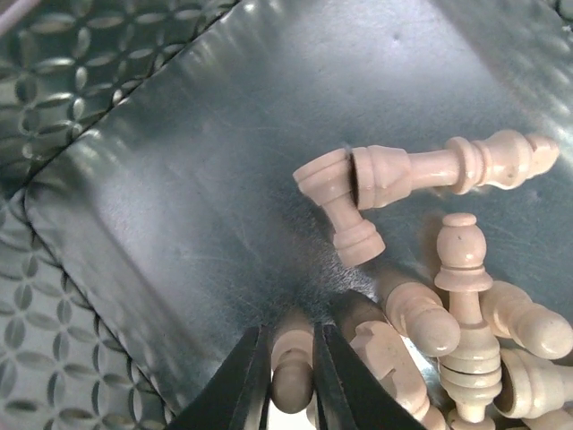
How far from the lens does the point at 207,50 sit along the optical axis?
0.11 m

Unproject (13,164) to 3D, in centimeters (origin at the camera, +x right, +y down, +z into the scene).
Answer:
(-8.1, -1.6, 10.2)

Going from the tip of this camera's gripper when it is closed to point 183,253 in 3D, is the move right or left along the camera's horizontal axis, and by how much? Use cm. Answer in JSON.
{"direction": "left", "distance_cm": 3.6}

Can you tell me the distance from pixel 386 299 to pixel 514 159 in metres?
0.05

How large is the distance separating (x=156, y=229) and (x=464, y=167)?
9.5cm

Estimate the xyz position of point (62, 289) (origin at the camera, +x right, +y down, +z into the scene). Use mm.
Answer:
(-72, 23, 110)

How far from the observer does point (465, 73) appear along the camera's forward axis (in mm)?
107

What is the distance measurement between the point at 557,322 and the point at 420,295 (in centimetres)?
3.2

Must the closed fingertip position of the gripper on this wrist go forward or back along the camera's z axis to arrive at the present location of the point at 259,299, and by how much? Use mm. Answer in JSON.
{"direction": "forward", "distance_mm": 18}

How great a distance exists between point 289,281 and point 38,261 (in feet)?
0.26

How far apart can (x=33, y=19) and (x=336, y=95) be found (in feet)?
0.25

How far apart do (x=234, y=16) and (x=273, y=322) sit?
98 mm

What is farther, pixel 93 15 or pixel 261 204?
pixel 261 204

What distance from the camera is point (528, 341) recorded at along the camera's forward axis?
0.09 m

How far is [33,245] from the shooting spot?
4.40 inches

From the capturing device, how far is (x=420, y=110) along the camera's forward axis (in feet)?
0.35

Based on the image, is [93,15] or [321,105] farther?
[321,105]

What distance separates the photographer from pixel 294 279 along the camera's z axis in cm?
11.2

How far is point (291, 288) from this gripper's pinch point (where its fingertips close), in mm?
21

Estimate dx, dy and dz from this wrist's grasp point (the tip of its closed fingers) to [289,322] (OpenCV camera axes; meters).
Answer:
(-0.001, -0.001, 0.018)

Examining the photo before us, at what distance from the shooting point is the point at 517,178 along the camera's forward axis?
95 mm

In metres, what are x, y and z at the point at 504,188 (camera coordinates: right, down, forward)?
(0.061, -0.008, 0.099)

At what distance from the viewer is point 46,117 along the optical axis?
0.312 ft

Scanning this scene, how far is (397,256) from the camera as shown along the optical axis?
110mm
